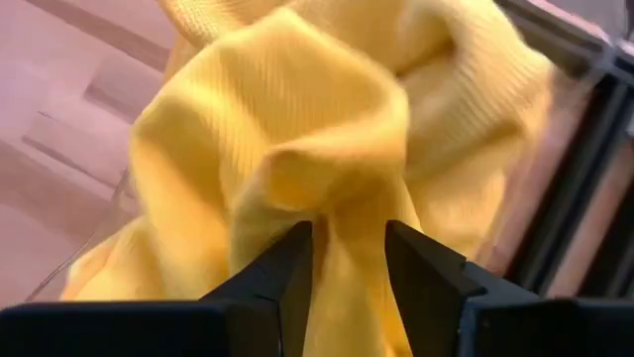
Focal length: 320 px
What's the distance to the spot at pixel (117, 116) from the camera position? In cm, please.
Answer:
23.0 cm
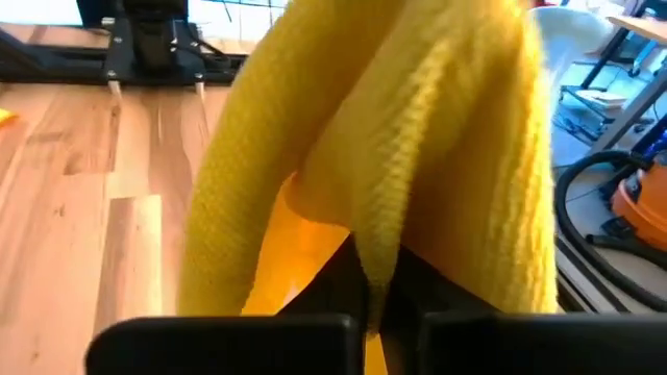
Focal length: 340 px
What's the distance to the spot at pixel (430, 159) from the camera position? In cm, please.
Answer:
8.4 cm
